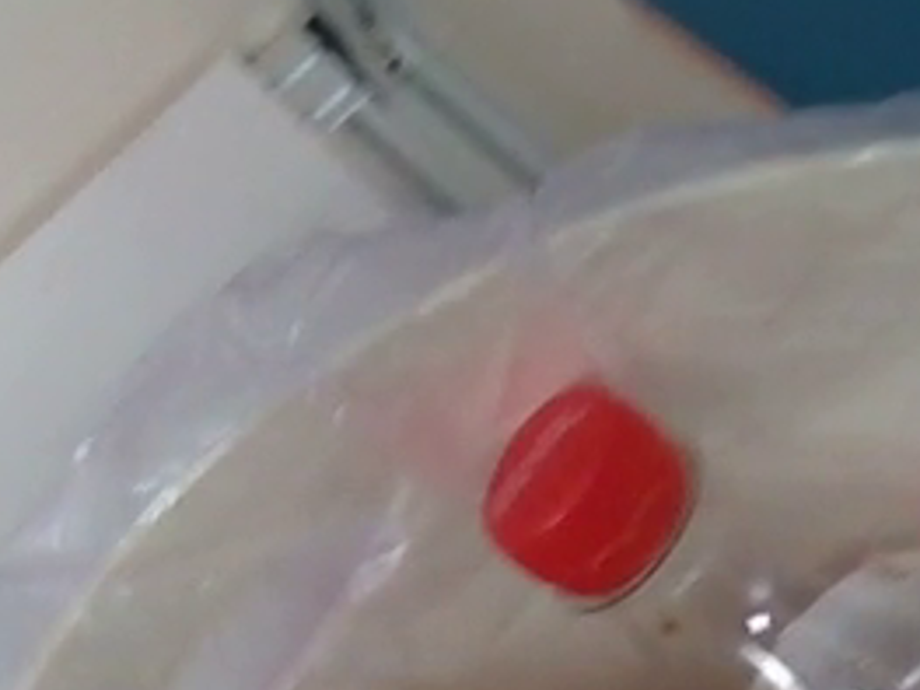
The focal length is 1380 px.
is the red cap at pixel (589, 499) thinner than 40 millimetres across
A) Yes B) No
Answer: A)
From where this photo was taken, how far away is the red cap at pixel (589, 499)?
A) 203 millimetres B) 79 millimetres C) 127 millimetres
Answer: A)
